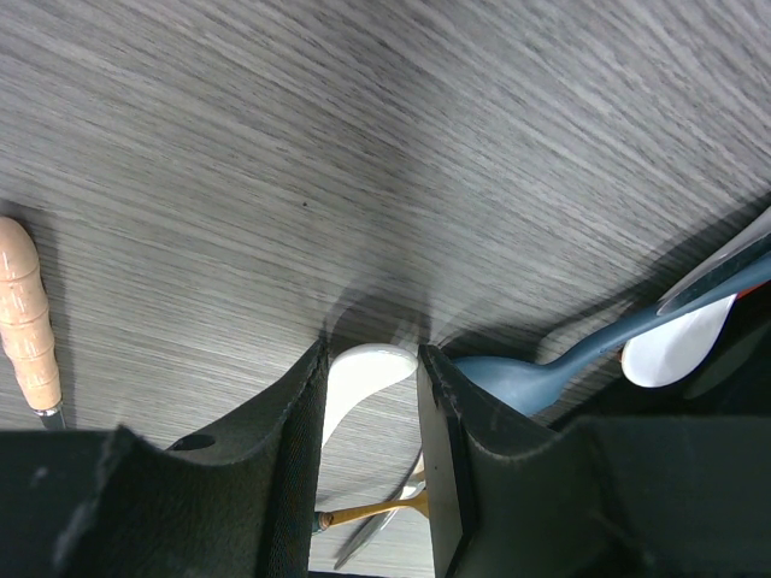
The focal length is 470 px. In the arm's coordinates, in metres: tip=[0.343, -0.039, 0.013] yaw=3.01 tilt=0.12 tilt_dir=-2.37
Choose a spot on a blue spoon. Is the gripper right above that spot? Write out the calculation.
Blue spoon: at (525, 385)
Where the gripper would land: (375, 349)
Gap right in the image ≈ 0.045 m
Gap up in the image ≈ -0.005 m
Image right, in the arm's axes = (cos(yaw), sin(yaw)) = (cos(3.01), sin(3.01)) = (-0.991, 0.131)
Image up, in the arm's axes = (-sin(yaw), cos(yaw)) = (-0.131, -0.991)
Move = gap right × image right + gap up × image up = 0.045 × (-0.991, 0.131) + (-0.005) × (-0.131, -0.991) = (-0.044, 0.011) m
Target = tip + move = (0.343, -0.039) + (-0.044, 0.011) = (0.299, -0.028) m
Distance to move = √((-0.044)² + 0.011²) = 0.045 m
Lined up (within 0.02 m)? 0.045 ≥ 0.02, so no
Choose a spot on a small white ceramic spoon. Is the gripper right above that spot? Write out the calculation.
Small white ceramic spoon: at (363, 370)
Where the gripper would land: (375, 349)
Gap right in the image ≈ -0.004 m
Gap up in the image ≈ -0.005 m
Image right, in the arm's axes = (cos(yaw), sin(yaw)) = (cos(3.01), sin(3.01)) = (-0.991, 0.131)
Image up, in the arm's axes = (-sin(yaw), cos(yaw)) = (-0.131, -0.991)
Move = gap right × image right + gap up × image up = -0.004 × (-0.991, 0.131) + (-0.005) × (-0.131, -0.991) = (0.005, 0.004) m
Target = tip + move = (0.343, -0.039) + (0.005, 0.004) = (0.348, -0.035) m
Distance to move = √(0.005² + 0.004²) = 0.006 m
Lined up (within 0.02 m)? 0.006 < 0.02, so yes
